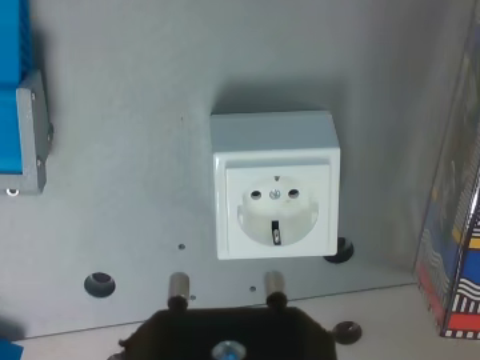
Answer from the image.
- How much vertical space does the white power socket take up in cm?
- approximately 4.8 cm
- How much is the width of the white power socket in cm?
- approximately 5.9 cm
